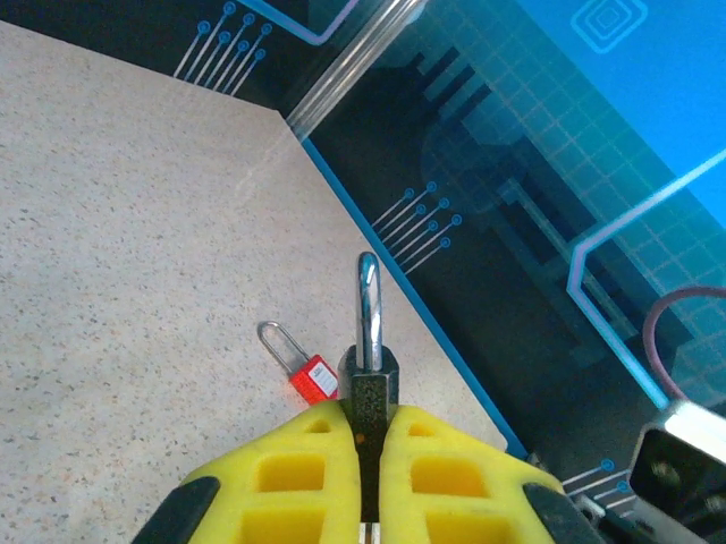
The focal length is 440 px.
Q1. What's the z-distance of point (15, 396) from the camera?
A: 26.4 cm B: 17.8 cm
A1. A: 26.4 cm

Q2. What's the z-distance of point (601, 77) from the camera?
A: 62.6 cm B: 32.3 cm
A2. A: 62.6 cm

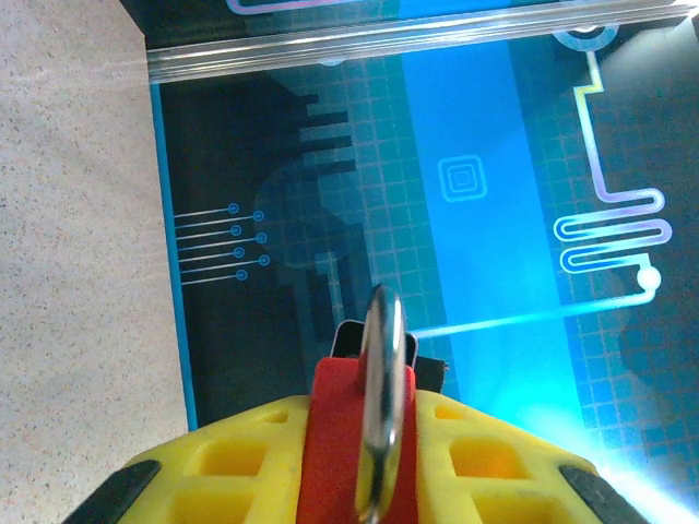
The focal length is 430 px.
Q3. What's the z-distance of point (548, 223) from the camera?
A: 26.9 cm B: 16.7 cm C: 70.5 cm D: 43.6 cm
A3. C: 70.5 cm

Q4. What's the z-distance of point (82, 419) from the camera?
A: 68.3 cm B: 130.6 cm C: 249.8 cm D: 35.7 cm
A4. D: 35.7 cm

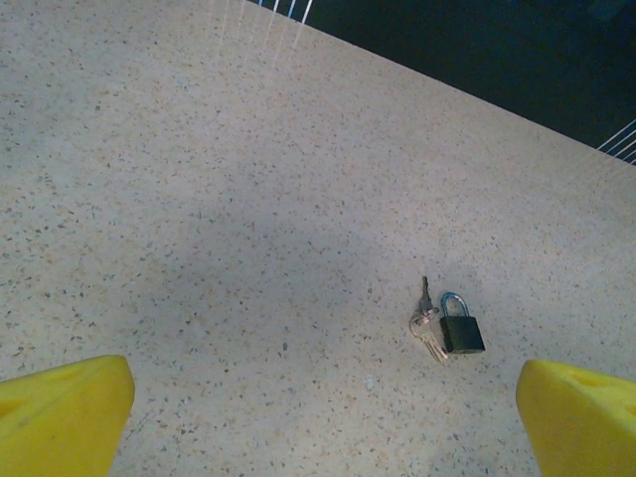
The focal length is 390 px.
Q5. What's the z-distance of point (217, 319) from the camera?
A: 17.5 cm B: 25.0 cm C: 12.2 cm
A5. B: 25.0 cm

Q6. What's the z-distance of point (168, 447) from the camera?
A: 20.5 cm B: 38.1 cm
A6. A: 20.5 cm

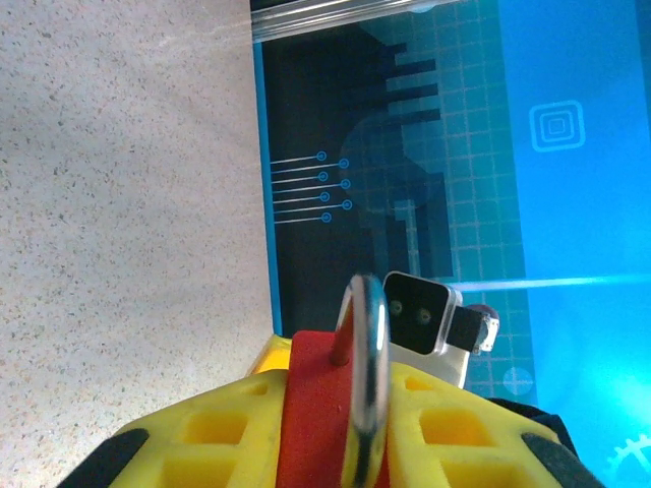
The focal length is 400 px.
Q7. What's the z-distance of point (568, 208) from the camera?
A: 151.4 cm B: 96.3 cm C: 61.3 cm
A7. C: 61.3 cm

Q8. What's the z-distance of point (242, 395) from the camera?
A: 11.0 cm B: 7.5 cm
A8. B: 7.5 cm

